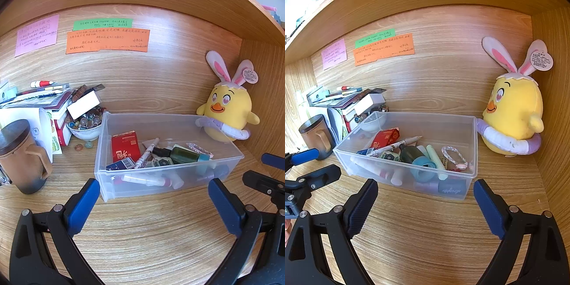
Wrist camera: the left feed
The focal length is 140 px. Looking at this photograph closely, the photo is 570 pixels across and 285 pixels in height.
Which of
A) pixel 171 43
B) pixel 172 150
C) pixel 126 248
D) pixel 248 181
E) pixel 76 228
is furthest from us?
pixel 171 43

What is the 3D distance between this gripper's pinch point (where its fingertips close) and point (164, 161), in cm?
10.1

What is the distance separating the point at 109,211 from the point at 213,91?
0.396 m

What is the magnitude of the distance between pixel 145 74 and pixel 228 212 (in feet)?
1.142

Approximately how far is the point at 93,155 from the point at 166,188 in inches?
6.73

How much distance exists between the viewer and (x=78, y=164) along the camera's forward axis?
26.1cm

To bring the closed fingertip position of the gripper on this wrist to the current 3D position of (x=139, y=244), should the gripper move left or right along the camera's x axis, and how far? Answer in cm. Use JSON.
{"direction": "left", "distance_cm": 1.9}

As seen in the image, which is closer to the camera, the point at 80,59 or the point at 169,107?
the point at 80,59

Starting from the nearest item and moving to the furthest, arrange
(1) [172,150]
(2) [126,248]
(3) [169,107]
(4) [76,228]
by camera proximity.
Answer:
(4) [76,228] < (2) [126,248] < (1) [172,150] < (3) [169,107]

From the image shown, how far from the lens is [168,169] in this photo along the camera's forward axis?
0.174m

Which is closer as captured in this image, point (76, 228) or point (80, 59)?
point (76, 228)

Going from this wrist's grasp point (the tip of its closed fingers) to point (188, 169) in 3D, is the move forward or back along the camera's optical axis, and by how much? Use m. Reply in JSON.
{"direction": "forward", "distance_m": 0.054}

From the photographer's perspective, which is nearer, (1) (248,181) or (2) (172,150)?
(1) (248,181)

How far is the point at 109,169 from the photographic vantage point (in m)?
0.218

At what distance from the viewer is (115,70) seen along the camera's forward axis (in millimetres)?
304

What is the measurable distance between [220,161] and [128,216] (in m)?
0.170

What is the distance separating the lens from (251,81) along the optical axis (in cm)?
26.4

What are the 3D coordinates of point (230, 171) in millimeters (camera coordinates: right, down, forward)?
(177, 61, 229)

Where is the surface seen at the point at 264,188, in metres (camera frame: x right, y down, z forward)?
(0.119, 0.046, 0.087)

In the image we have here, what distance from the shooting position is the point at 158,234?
0.163 m

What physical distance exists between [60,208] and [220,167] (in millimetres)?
236

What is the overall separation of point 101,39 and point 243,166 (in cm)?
48.7

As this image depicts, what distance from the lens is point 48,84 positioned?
257 millimetres

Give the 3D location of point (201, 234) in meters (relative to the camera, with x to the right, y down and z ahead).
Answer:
(0.089, 0.144, 0.159)

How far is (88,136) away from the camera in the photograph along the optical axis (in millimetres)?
287

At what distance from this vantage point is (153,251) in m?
0.141

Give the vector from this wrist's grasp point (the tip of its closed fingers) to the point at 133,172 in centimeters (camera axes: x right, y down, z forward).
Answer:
(-2.2, 0.3, 3.4)
